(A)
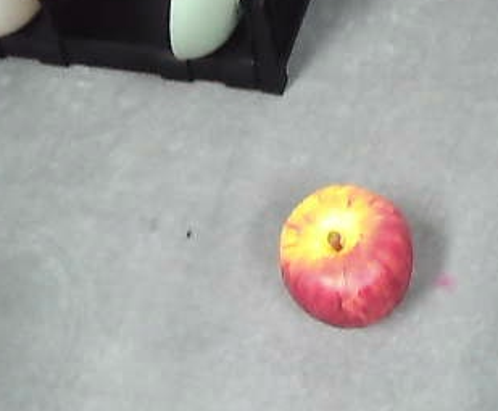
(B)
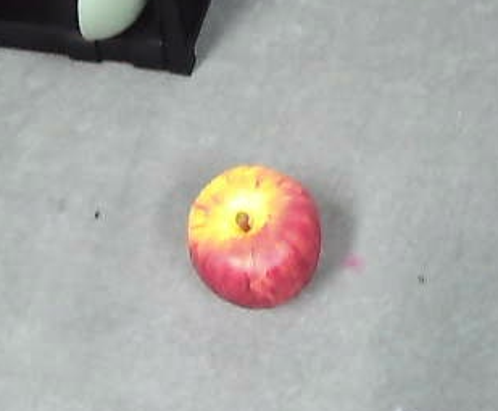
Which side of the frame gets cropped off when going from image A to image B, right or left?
left

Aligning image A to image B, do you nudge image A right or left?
left

